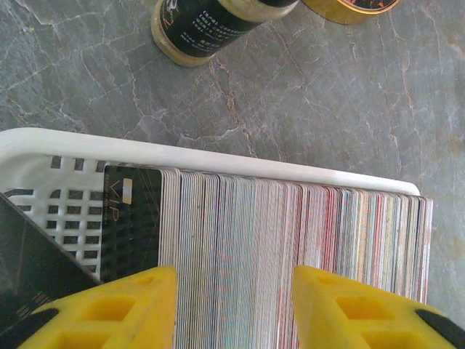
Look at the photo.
**Question:** If a visual-servo error is the black VIP card located at (131, 218)'s pixel position minus the credit cards located at (290, 240)'s, does the x part of that error point right or left?
A: left B: right
**Answer:** A: left

**Question:** If the photo were cut vertically halfway between the black VIP card located at (131, 218) and the dark bottle located at (218, 22), would the black VIP card located at (131, 218) be on the left or right piece?
A: left B: right
**Answer:** A: left

**Question:** A point further along the ray from the dark bottle located at (218, 22) past the credit cards located at (290, 240) lies on which side of the credit cards located at (290, 240), right or left?
A: left B: right
**Answer:** B: right

